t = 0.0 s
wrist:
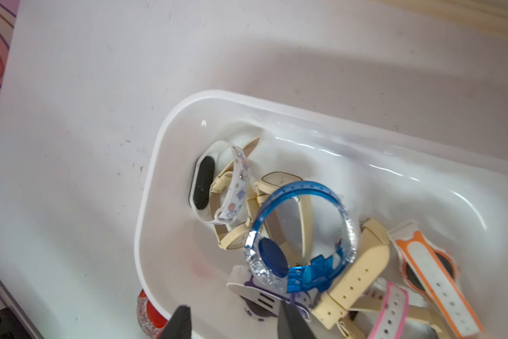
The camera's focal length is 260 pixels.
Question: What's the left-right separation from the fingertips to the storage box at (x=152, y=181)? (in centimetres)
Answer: Left by 7.1cm

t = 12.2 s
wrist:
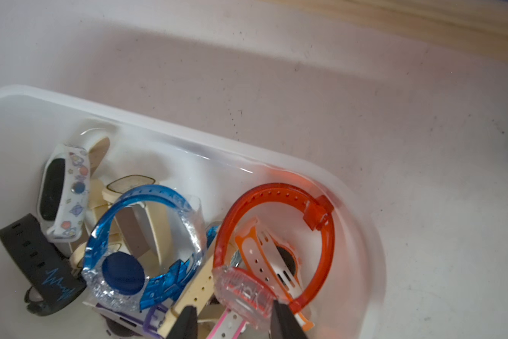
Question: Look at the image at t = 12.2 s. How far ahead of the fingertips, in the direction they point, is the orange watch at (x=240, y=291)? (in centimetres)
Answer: 3.3cm

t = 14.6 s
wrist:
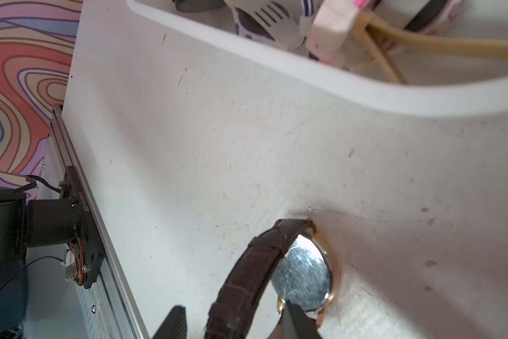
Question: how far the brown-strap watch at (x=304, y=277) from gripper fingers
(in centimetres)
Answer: 4.9cm

